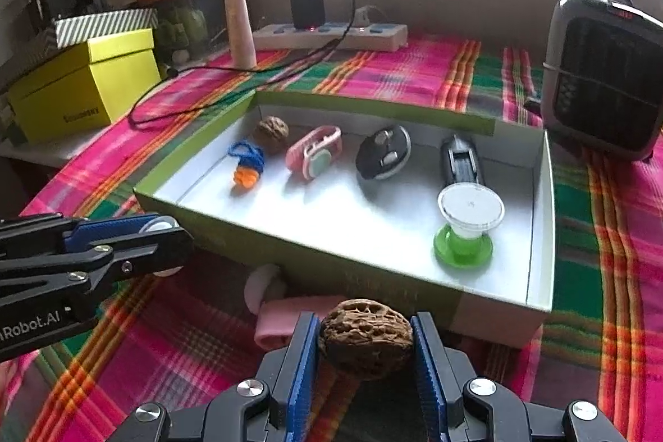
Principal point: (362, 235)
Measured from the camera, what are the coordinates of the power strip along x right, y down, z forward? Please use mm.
(23, -270, 418)
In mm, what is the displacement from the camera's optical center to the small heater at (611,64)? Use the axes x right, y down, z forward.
(197, -134, 193)
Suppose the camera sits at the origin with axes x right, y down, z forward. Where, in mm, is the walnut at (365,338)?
(1, 32, 102)
